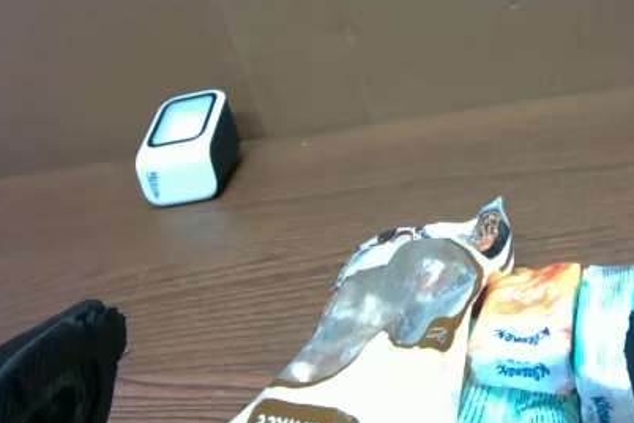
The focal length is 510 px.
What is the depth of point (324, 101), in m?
0.66
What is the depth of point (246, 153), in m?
0.67
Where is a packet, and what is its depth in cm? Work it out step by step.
Position in the image: (519, 343)
Opposite edges: (476, 323), (571, 329)
Span in pixels = √((571 - 476)² + (329 - 323)²) = 95 px
True span ≈ 4.7 cm
Depth = focal length × true span / span in pixels = 510 × 4.7 / 95 = 25.2 cm
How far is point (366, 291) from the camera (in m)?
0.32
